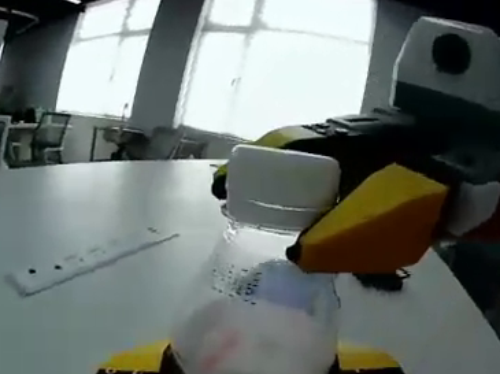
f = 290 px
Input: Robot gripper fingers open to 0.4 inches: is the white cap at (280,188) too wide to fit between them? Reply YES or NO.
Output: YES.
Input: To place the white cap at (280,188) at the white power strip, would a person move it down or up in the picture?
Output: Down.
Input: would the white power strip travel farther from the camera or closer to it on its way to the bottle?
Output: Closer.
